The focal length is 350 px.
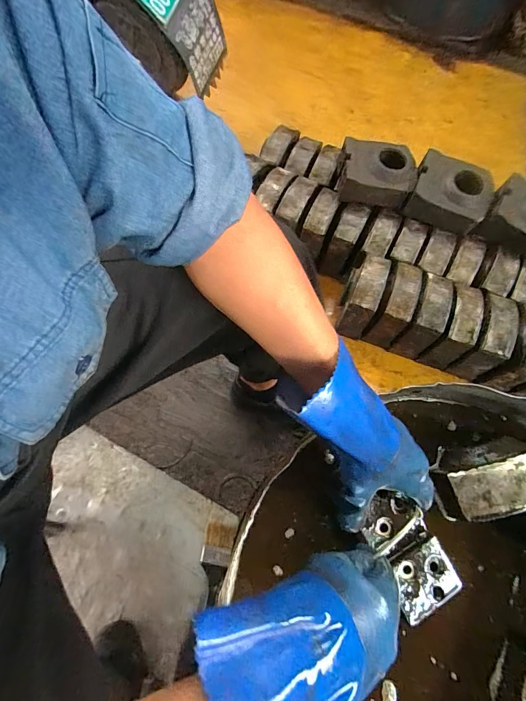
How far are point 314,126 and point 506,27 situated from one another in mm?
1056

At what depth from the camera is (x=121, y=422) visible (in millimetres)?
817

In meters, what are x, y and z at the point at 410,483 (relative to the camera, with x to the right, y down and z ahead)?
(0.154, 0.139, 0.360)

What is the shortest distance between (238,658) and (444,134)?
1.728 meters

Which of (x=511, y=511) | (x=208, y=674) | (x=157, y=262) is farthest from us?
(x=511, y=511)

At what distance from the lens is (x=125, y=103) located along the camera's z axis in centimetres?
20.1

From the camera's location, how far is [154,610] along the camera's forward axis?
0.667 meters

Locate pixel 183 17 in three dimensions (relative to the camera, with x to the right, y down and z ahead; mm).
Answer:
(-231, -972, 1008)

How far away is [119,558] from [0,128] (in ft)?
2.530

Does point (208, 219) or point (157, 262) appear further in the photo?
point (157, 262)

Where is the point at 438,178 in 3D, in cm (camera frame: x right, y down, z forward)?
(43.7, -42.8, 85.9)

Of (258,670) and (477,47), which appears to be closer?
(258,670)

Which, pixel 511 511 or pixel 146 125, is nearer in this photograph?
pixel 146 125

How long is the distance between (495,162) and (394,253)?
3.032ft

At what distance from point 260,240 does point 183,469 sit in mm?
625

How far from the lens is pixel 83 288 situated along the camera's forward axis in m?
0.248

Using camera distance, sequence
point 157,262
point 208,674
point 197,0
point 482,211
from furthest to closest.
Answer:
point 197,0
point 482,211
point 157,262
point 208,674

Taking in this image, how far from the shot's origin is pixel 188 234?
267 millimetres

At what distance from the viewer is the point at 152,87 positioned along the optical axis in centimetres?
22.2

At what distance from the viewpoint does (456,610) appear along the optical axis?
0.426 meters

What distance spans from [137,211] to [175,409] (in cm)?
66.4

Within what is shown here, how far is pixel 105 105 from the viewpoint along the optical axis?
19.0 centimetres

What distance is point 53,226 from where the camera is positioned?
0.682 ft
